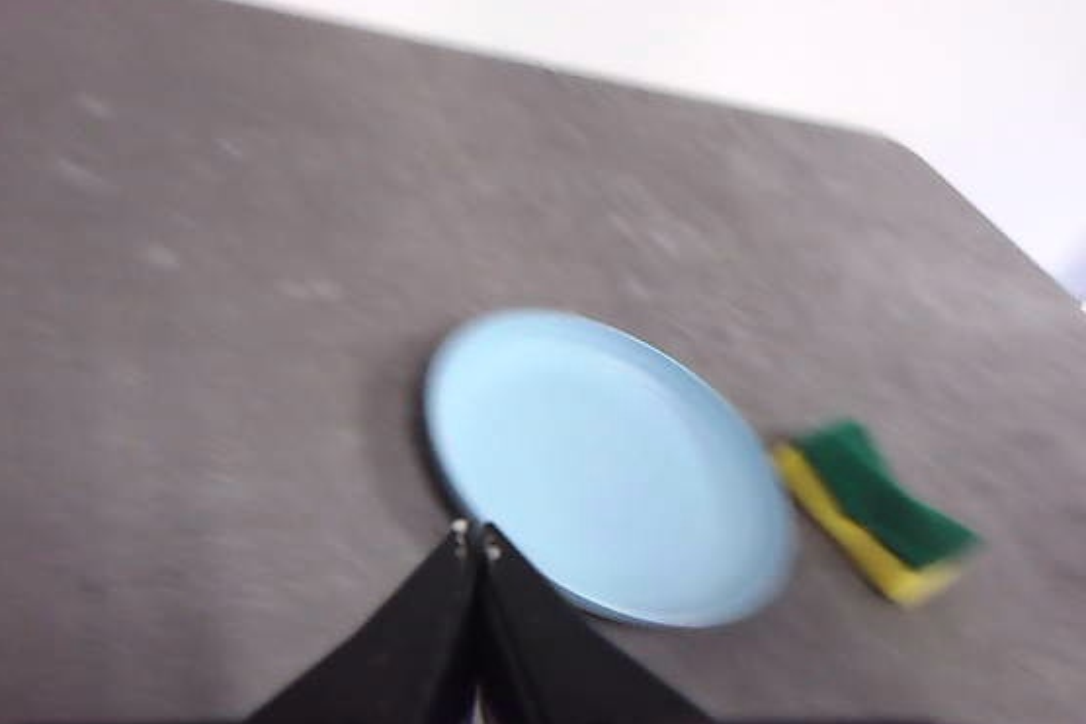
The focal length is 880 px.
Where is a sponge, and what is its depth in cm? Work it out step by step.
Position in the image: (872, 512)
Edges: (836, 541), (895, 479)
Size in the image = √((895 - 836)² + (541 - 479)²) = 86 px
Physical size ≈ 4.8 cm
Depth = focal length · physical size / size in the image = 880 · 4.8 / 86 = 49.1 cm
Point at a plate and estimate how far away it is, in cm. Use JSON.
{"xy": [608, 467], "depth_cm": 46.8}
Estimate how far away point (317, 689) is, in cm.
8.5
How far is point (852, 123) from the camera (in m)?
1.05
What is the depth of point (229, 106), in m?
0.59
